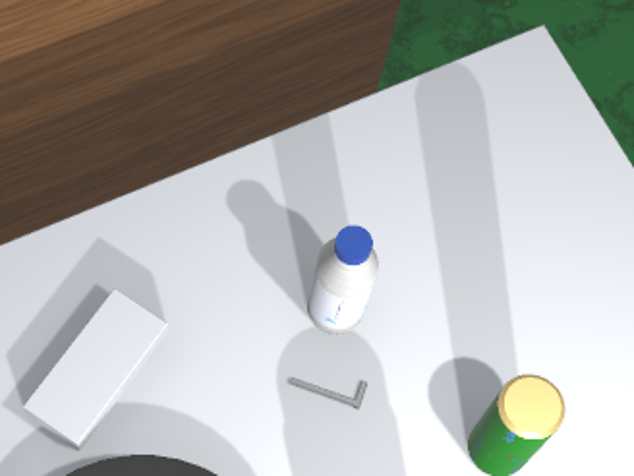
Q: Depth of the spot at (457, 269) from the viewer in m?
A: 1.29 m
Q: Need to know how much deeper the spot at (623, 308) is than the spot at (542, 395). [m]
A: 0.18 m
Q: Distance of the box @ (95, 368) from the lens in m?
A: 1.19 m
